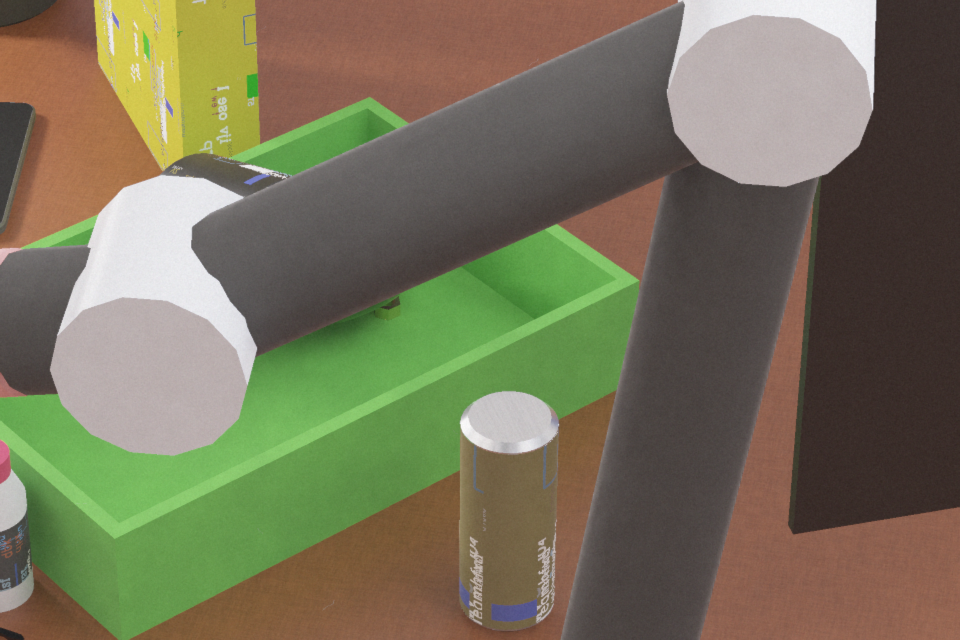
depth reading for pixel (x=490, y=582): 6.3 ft.
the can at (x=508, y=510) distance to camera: 6.2 ft.
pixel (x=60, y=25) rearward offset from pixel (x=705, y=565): 2.8 ft.
